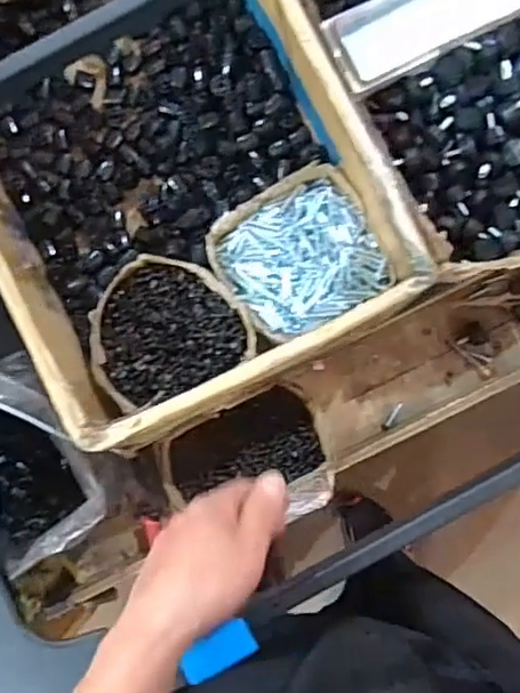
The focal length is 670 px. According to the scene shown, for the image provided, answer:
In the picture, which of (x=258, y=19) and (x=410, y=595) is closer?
(x=258, y=19)

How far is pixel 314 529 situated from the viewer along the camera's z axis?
1.388m

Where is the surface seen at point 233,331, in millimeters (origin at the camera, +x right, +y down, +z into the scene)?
(-27, -13, 681)

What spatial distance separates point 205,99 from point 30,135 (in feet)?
0.652

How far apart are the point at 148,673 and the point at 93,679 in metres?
0.033

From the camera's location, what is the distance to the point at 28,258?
0.705 m

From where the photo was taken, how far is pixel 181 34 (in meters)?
0.760

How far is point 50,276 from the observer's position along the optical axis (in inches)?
28.50

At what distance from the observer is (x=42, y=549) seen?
620 mm

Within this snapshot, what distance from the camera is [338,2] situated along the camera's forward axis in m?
0.744

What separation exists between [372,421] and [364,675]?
0.951ft

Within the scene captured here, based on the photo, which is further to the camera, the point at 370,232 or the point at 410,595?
the point at 410,595

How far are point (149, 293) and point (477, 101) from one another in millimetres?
409

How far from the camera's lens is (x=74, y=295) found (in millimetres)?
717

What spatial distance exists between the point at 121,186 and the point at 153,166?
0.140ft

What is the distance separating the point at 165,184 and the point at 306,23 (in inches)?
9.07

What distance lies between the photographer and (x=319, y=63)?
612mm

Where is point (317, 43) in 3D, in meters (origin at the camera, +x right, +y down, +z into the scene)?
(0.051, -0.270, 0.616)

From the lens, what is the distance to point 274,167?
29.04 inches

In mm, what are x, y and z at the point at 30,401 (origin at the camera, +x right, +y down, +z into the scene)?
(-208, 51, 604)
